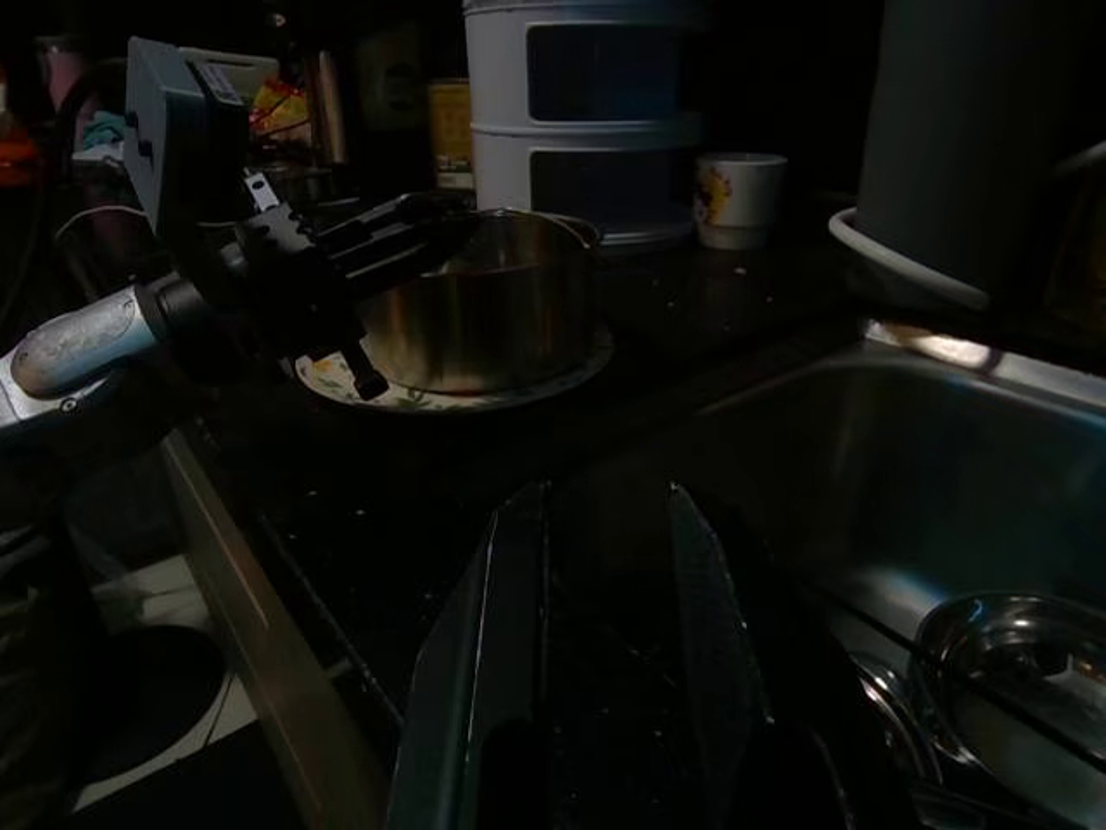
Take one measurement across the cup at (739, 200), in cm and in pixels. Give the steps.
Actual size ≈ 7.9 cm
Opposite edges: (694, 198), (777, 203)
Apparent size = √((777 - 694)² + (203 - 198)²) = 83 px
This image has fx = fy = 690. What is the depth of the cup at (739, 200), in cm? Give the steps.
Depth = focal length · actual size / apparent size = 690 · 7.9 / 83 = 65.7 cm
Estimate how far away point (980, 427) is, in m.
0.478
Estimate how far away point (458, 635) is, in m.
0.075
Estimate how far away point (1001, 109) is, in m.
0.445
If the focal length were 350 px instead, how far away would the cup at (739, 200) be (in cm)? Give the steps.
Depth = focal length · actual size / apparent size = 350 · 7.9 / 83 = 33.3 cm
